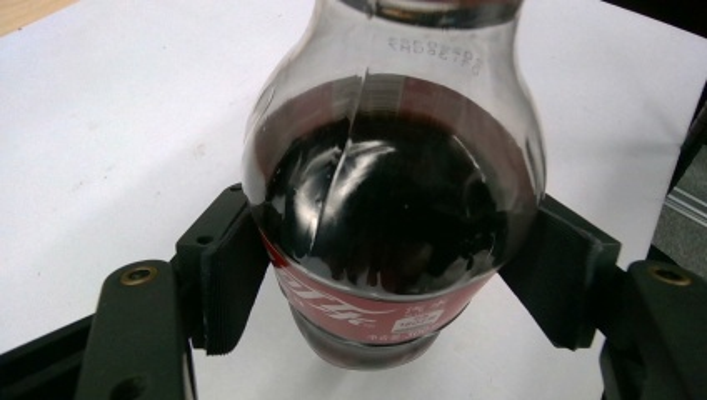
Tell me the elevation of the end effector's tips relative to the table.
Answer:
4.0 inches.
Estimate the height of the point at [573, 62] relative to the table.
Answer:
0.0 inches.
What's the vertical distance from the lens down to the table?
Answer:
7.9 inches.
